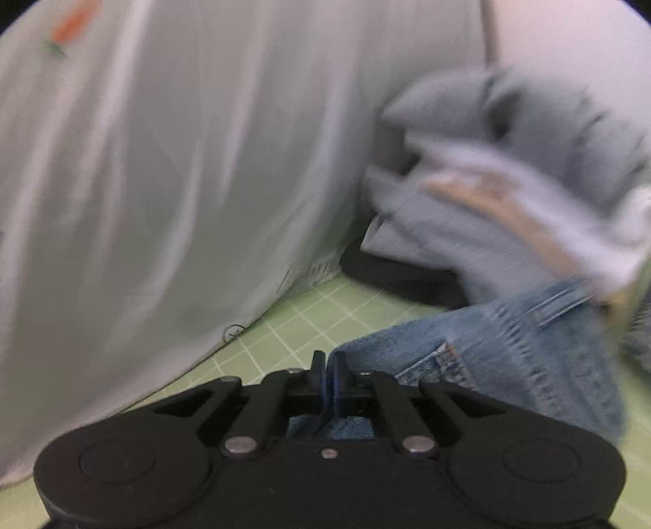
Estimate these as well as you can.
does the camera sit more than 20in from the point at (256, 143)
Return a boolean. false
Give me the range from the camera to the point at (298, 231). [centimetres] ~31.5cm
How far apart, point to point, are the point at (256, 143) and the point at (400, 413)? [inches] ~9.8in
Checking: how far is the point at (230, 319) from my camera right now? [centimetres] ~32.4cm
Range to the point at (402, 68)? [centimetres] ~26.9cm
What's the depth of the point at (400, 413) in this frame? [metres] ~0.067m
